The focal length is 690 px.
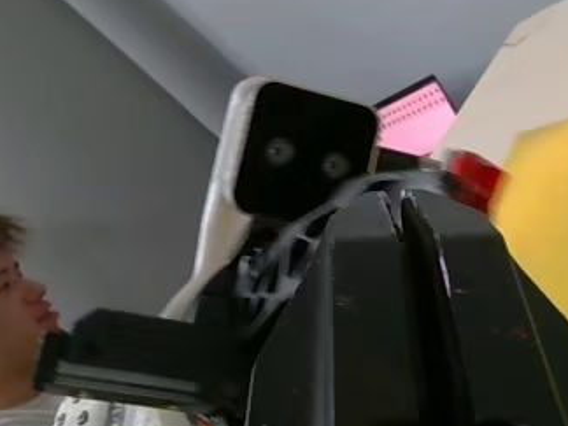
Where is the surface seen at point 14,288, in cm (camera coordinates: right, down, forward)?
(-35.0, 9.6, 93.9)

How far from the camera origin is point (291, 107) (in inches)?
8.23

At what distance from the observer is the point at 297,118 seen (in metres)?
0.210

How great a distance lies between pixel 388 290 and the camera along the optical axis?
69mm

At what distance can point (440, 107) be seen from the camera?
95.8cm

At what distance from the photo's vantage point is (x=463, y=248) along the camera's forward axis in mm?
74

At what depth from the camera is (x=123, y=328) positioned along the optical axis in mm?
150

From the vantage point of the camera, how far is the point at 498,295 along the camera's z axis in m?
0.069

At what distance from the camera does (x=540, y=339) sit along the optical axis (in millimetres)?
65

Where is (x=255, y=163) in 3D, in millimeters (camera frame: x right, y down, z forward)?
(-8, -15, 208)

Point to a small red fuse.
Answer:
(474, 176)
